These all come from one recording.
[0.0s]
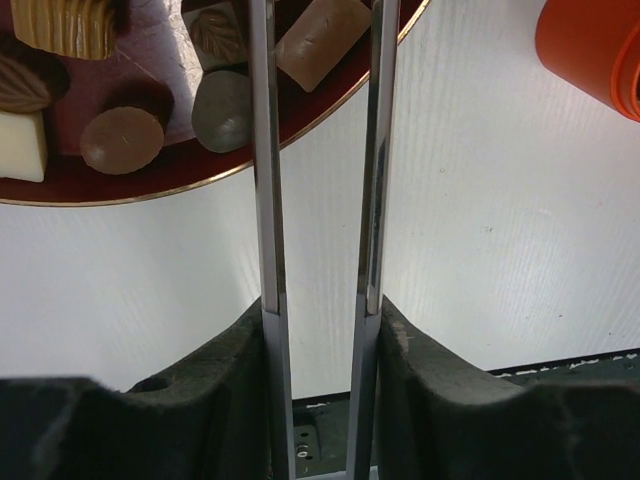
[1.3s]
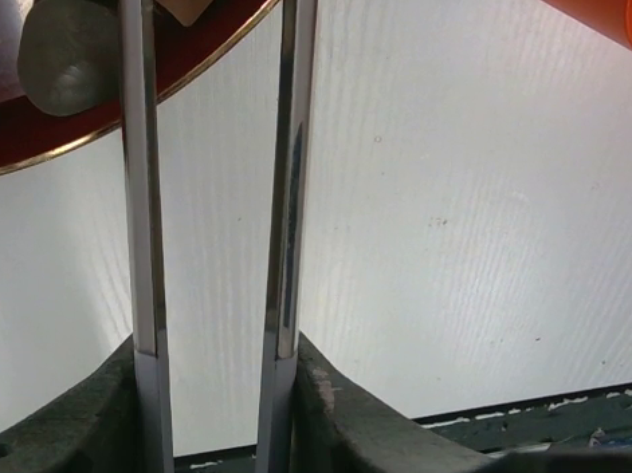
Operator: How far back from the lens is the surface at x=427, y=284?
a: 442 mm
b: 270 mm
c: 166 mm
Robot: b
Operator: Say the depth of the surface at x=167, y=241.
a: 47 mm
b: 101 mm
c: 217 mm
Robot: c
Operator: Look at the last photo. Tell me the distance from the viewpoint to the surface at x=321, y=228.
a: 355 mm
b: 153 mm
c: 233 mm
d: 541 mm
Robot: c
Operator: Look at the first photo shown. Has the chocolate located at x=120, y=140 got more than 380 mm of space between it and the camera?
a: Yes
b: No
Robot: b
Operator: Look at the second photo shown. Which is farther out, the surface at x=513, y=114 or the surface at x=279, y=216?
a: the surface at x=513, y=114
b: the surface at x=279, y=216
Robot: a
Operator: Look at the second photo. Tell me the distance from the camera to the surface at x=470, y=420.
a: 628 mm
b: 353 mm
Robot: b
